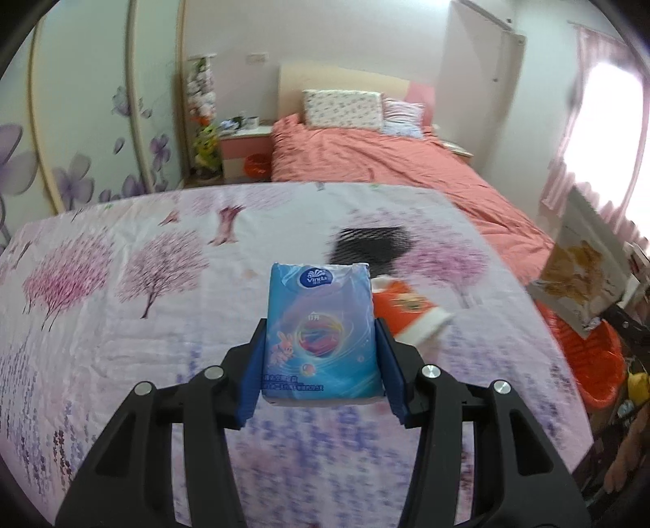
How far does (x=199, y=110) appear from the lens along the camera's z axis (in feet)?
5.09

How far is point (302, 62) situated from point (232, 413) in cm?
235.7

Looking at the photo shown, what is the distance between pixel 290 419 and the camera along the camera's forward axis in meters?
0.17

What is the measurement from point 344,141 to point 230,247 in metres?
1.53

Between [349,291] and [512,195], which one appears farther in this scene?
[512,195]

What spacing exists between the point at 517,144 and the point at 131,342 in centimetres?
339.1

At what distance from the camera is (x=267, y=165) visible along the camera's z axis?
1.70 m

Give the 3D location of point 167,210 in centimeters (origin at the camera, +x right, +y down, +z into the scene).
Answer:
(-26.5, -9.3, 35.7)

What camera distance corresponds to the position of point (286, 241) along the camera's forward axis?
32.2 cm

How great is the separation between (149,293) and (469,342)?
0.36 m

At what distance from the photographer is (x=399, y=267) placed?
304 mm

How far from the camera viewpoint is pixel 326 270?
125mm

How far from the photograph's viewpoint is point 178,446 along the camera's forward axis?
13.1 cm

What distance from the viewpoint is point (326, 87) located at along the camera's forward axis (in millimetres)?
1721

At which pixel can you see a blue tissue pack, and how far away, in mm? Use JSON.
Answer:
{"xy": [320, 345], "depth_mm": 102}

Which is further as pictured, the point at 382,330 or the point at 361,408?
the point at 361,408

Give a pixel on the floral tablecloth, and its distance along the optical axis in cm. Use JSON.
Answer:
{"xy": [122, 325], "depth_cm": 19.7}

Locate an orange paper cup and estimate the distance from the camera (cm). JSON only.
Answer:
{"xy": [410, 312], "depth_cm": 20.0}

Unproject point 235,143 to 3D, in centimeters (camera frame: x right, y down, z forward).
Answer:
(-68.7, -94.7, 169.3)

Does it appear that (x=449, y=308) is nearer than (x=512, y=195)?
Yes
